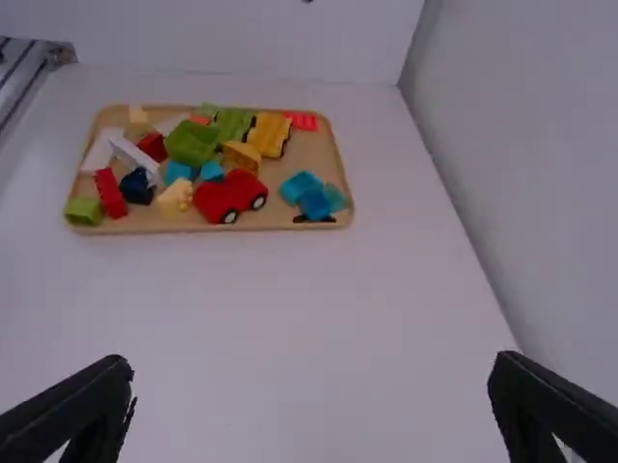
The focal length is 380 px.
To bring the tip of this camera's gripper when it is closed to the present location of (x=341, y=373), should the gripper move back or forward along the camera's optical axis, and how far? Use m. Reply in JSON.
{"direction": "forward", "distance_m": 0.307}

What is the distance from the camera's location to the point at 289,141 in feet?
2.08

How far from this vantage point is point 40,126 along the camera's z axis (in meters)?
0.57

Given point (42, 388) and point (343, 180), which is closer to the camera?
point (42, 388)

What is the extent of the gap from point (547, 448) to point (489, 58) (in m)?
0.60

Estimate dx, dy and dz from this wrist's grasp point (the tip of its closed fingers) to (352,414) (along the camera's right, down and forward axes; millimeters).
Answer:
(42, 144, 283)

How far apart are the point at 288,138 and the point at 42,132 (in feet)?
1.22

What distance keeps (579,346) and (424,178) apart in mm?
328

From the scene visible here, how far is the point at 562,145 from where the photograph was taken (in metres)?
0.42

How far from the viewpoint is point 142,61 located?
2.314 ft

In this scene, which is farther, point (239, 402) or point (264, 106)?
point (264, 106)

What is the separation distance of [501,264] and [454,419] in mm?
231

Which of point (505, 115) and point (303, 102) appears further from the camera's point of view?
point (303, 102)

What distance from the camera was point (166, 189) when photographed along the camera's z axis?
48.5 centimetres

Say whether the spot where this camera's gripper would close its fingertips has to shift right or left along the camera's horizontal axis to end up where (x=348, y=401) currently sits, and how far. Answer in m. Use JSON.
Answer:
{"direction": "right", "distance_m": 0.038}

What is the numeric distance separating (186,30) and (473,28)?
0.49 meters

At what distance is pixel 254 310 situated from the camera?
434 millimetres

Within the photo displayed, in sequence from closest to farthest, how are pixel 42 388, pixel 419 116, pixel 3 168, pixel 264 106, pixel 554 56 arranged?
1. pixel 42 388
2. pixel 554 56
3. pixel 3 168
4. pixel 264 106
5. pixel 419 116

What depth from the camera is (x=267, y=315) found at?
1.417 feet

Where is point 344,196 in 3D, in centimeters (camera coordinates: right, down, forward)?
(5.0, -5.8, 55.6)

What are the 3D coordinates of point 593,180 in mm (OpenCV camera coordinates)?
(293, -57, 388)

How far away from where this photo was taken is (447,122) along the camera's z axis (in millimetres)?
656

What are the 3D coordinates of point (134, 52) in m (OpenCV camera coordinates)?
(-0.324, -0.339, 0.692)

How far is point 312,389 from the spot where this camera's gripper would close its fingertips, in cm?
31.7

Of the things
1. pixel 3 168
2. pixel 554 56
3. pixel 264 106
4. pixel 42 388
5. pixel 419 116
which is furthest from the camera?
pixel 419 116

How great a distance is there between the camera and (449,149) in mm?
653

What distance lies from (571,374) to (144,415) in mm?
446
